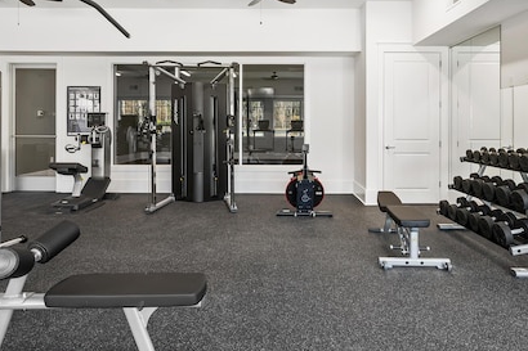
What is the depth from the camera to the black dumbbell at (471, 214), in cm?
356.6
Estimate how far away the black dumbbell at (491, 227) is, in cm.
331.1
